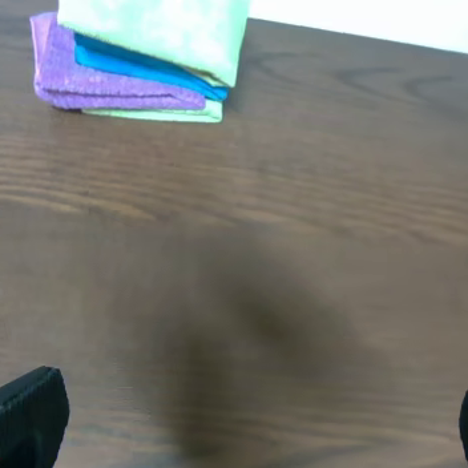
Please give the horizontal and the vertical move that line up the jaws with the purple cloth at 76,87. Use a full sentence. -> The sideways and vertical offset from the gripper's axis to the purple cloth at 76,87 is 16.3 cm left and 2.6 cm up.
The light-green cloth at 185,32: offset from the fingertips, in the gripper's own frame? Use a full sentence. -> In the end effector's own frame, reaching the light-green cloth at 185,32 takes a move of 6.5 cm left, 7.0 cm up and 34.1 cm forward.
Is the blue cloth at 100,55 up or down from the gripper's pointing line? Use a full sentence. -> In the gripper frame, pointing straight at the blue cloth at 100,55 requires the gripper to move up.
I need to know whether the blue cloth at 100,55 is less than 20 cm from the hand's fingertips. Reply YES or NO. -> NO
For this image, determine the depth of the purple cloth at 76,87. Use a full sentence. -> From where the picture was taken, the purple cloth at 76,87 is about 38.0 cm away.
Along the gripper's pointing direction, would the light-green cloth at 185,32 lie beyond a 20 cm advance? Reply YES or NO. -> YES
